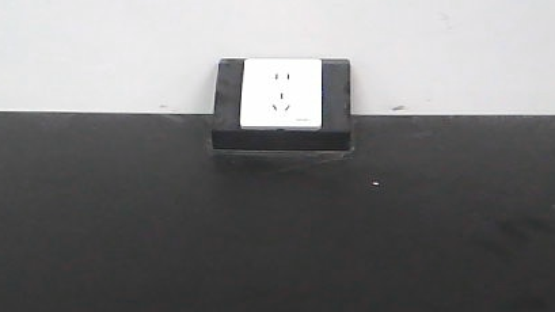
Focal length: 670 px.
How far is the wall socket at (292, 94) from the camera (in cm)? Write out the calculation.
Real size ≈ 8.6 cm
Edge pixels: (242, 94), (322, 94)
Size in the image = 322 - 242 = 80 px
Depth = focal length × real size / size in the image = 670 × 8.6 / 80 = 72.0 cm
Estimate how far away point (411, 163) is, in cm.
69.4
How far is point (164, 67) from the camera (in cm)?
77.1
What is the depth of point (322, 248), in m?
0.577
